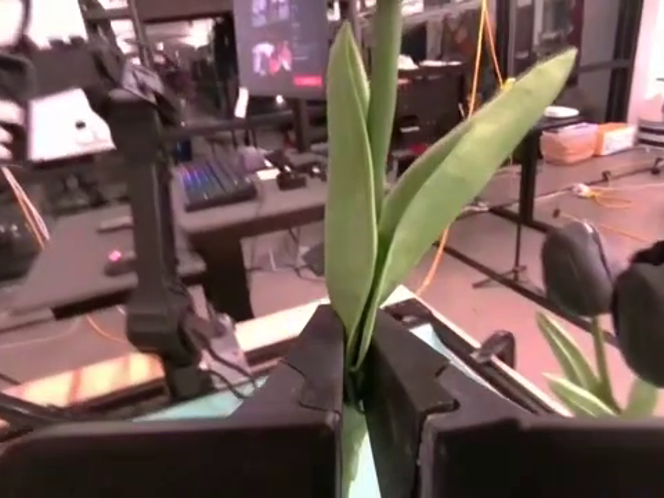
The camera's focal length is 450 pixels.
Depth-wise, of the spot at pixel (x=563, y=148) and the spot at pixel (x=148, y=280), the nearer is the spot at pixel (x=148, y=280).
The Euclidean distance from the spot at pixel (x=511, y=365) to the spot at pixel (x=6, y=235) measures 3331 mm.
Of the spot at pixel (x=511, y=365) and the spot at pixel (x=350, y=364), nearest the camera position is the spot at pixel (x=350, y=364).
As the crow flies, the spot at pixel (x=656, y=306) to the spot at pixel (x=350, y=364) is 111 mm.
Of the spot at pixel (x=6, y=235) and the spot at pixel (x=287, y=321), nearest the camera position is the spot at pixel (x=287, y=321).
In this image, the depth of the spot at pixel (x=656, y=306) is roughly 141 mm.
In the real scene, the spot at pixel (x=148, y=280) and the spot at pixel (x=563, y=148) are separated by 4766 mm, point to point.
